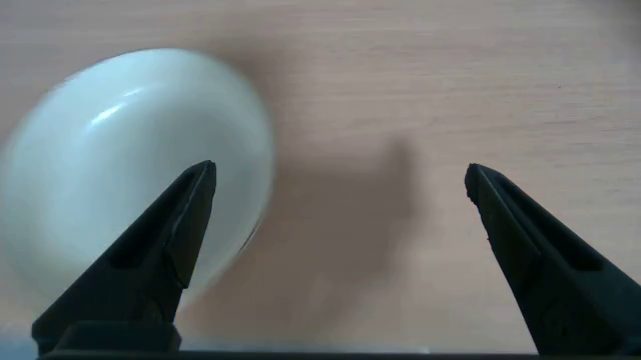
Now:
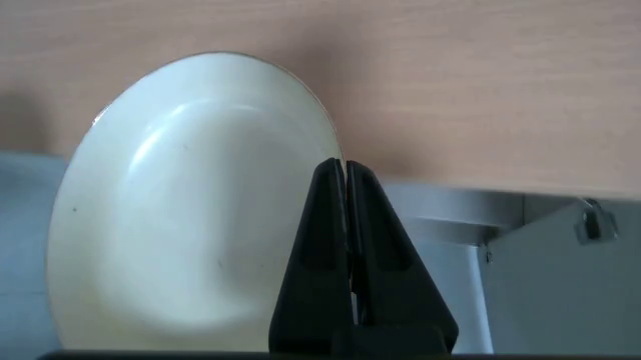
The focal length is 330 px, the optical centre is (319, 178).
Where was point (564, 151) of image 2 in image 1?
hidden
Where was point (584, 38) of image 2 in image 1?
[553, 163]
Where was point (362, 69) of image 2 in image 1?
[311, 199]
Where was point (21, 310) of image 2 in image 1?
out of view
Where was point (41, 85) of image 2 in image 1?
out of view
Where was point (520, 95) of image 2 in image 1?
hidden
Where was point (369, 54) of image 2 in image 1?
[318, 178]
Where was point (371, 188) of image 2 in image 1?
on the gripper
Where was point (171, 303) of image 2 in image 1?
out of view
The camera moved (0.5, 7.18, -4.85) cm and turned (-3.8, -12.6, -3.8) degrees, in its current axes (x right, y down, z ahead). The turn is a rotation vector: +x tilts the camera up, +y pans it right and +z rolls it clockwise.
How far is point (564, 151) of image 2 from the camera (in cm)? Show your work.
Same point in image 1: hidden, so can't triangulate
Estimated depth ≈ 17.0 cm
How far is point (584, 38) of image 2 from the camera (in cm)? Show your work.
Same point in image 1: (553, 163)
Lens distortion: small
Corrected for the turn = (553, 163) rotated by (3.8, 12.6, 3.8) degrees = (688, 157)
Parallax in y = 157 − 38 = 119 px
Pixels from centre = 157 − 178 = -21 px
Depth = (focal length × move down − pixels from centre × move ahead) / parallax = (330 × 7.18 − (-21) × (-4.85)) / 119 = (2369.4 − 101.85) / 119 = 2267.55 / 119 = 19.1 cm
